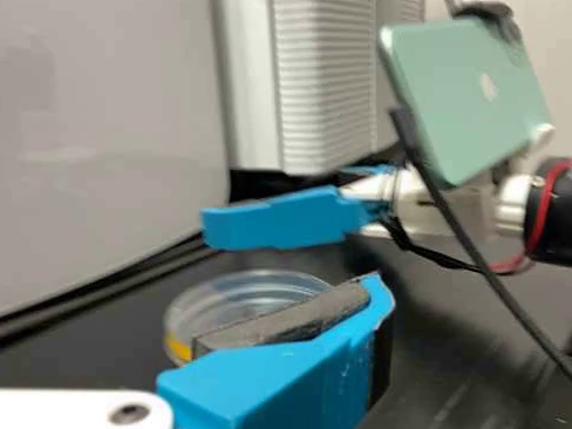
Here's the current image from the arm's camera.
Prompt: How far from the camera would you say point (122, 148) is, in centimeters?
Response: 38.8 cm

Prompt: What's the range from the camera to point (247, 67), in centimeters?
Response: 50.9 cm

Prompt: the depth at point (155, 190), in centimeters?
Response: 42.1 cm

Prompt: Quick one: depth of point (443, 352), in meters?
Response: 0.268 m

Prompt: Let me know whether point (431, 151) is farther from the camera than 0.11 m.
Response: yes

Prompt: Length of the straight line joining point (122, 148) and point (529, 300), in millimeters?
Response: 295 mm

